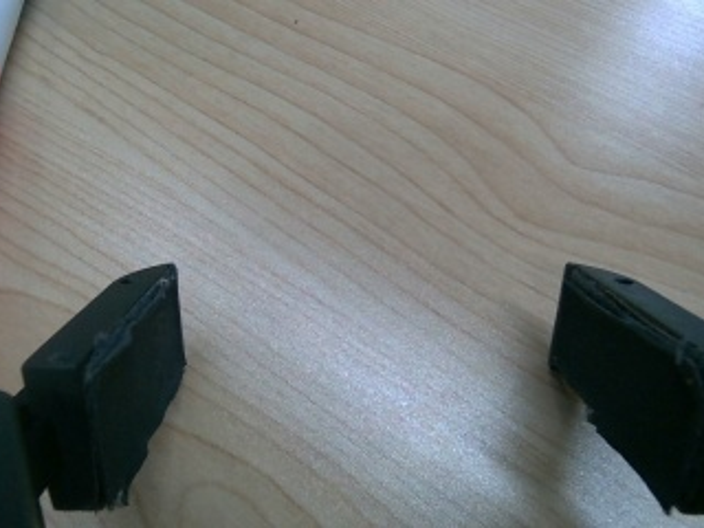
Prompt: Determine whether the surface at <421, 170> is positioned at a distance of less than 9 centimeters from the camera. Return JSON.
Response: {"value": false}

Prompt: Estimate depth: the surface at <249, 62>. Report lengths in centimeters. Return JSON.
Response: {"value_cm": 14.8}

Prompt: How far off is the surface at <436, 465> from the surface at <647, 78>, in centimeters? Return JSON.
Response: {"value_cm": 13.3}

